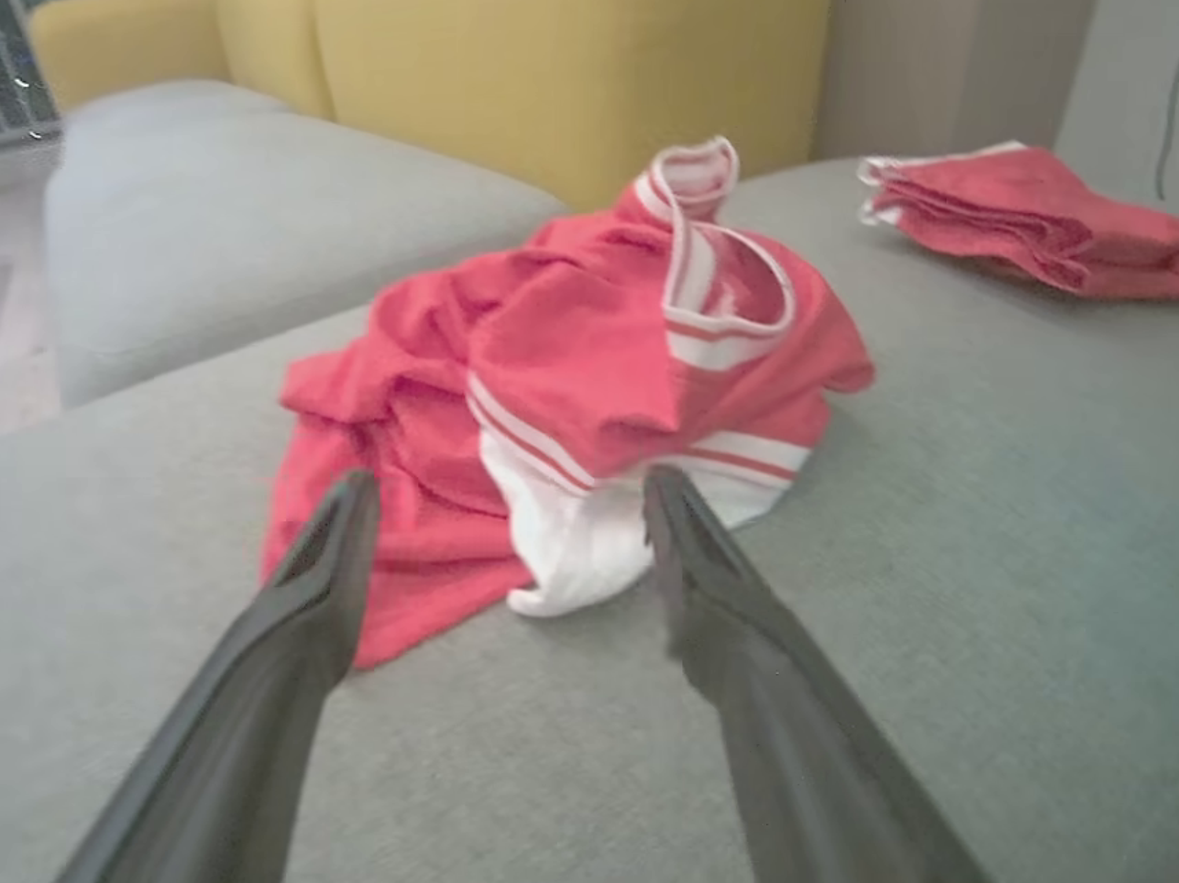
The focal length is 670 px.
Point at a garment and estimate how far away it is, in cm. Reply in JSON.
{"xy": [625, 347], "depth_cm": 24.3}
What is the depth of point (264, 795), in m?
0.064
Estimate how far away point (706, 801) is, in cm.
18.6
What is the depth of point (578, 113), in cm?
76.9
